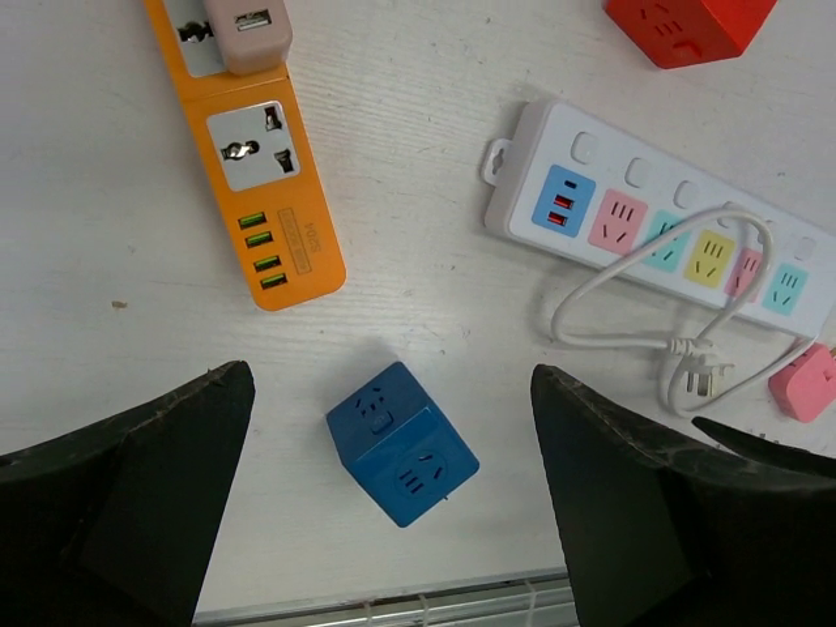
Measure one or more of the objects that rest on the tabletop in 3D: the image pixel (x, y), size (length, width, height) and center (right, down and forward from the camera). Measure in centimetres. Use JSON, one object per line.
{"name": "blue cube power socket", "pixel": [389, 435], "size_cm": [6.1, 5.8, 6.0], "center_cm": [-1.2, 7.3, 30.6]}

